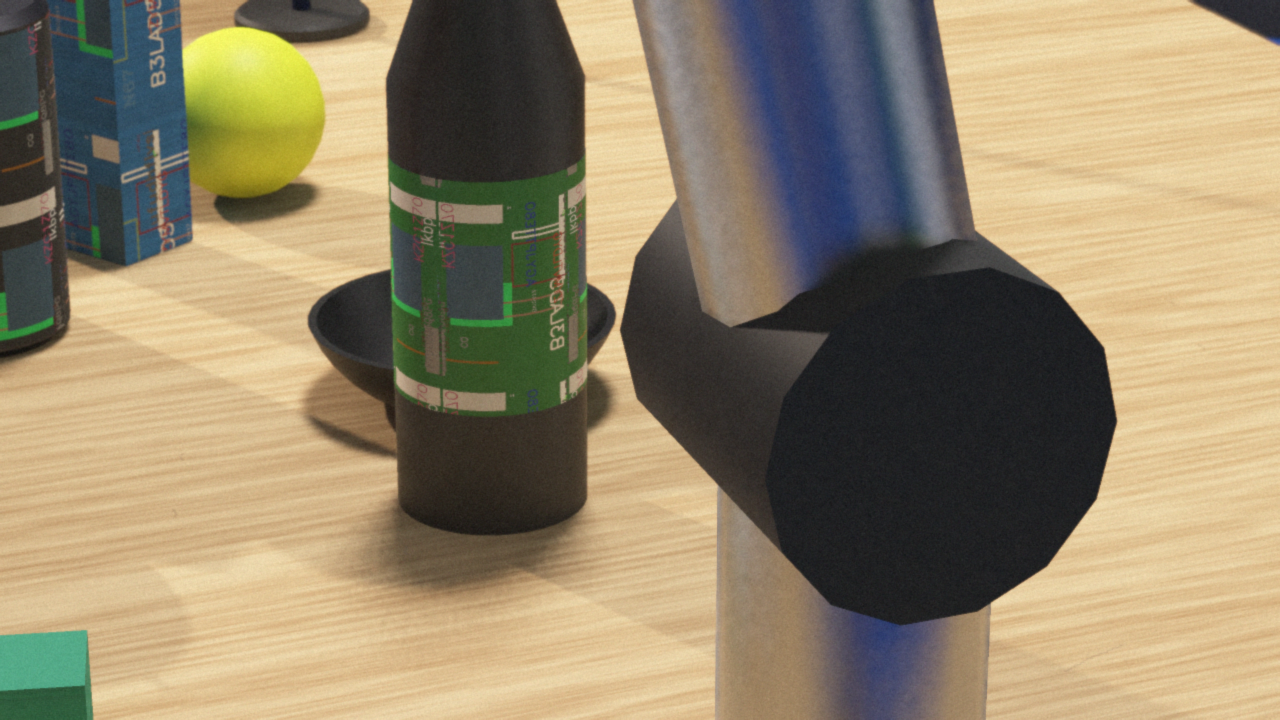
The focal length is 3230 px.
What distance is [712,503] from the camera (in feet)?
3.332

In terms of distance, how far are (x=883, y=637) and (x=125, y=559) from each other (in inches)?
13.51

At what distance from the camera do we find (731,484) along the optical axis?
693 mm

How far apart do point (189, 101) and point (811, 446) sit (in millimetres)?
627

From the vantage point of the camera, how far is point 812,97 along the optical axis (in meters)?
0.653

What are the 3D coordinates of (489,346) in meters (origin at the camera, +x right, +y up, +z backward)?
(-0.045, 0.004, -0.970)

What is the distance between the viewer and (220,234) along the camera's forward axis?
4.078ft

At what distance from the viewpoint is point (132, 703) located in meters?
0.893

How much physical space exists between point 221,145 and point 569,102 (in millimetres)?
322

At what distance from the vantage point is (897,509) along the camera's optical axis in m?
0.679

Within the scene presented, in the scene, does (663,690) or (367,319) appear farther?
(367,319)

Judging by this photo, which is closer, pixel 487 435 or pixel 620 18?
pixel 487 435

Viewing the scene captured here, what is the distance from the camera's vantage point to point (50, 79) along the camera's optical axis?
3.646ft

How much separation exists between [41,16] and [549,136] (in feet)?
0.773

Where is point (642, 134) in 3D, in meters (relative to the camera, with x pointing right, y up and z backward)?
(0.001, 0.095, -1.356)

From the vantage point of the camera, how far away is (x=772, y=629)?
0.713 m

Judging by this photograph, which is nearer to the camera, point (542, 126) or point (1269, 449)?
point (542, 126)
